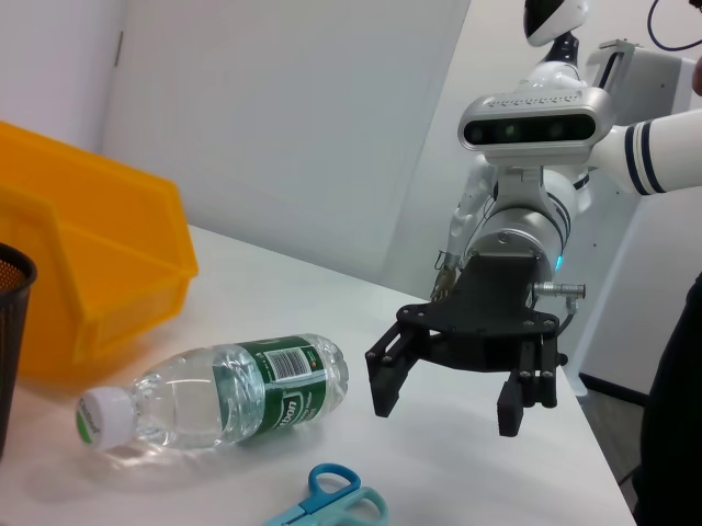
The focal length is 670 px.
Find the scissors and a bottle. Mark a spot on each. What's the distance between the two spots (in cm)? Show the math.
Scissors: pixel (330, 499), depth ≈ 38.1 cm
Bottle: pixel (221, 392), depth ≈ 38.5 cm
Difference across the image ≈ 8.7 cm
Depth difference = 38.5 - 38.1 = 0.4 cm
Distance = √(difference across the image² + depth difference²) = √(8.7² + 0.4²) = 8.7 cm
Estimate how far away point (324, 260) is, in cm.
86.2
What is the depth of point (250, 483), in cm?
38.8
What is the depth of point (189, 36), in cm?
81.5
